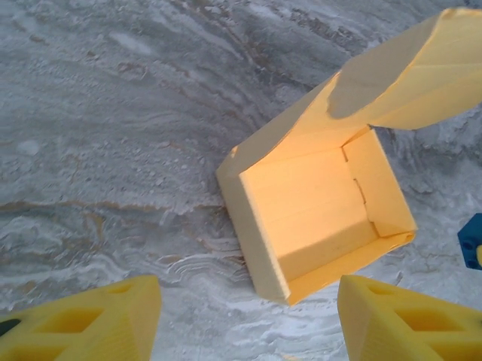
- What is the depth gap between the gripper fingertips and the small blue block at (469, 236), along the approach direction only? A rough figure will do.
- 12 centimeters
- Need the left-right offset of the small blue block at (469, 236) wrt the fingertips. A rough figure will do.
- right: 18 centimeters
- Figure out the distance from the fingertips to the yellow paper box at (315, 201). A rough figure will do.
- 19 centimeters
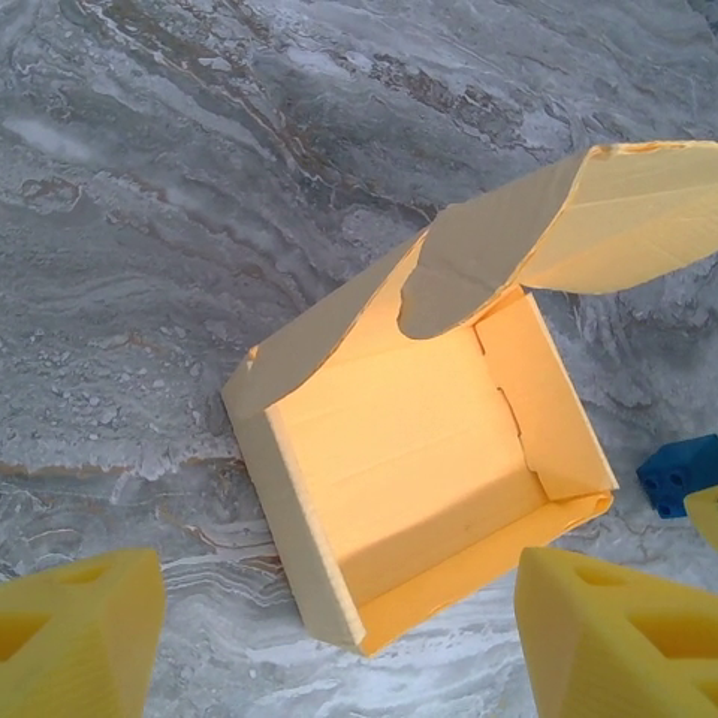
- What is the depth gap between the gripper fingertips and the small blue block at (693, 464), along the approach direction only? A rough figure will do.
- 20 centimeters
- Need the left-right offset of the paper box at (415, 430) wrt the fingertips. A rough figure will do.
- right: 4 centimeters
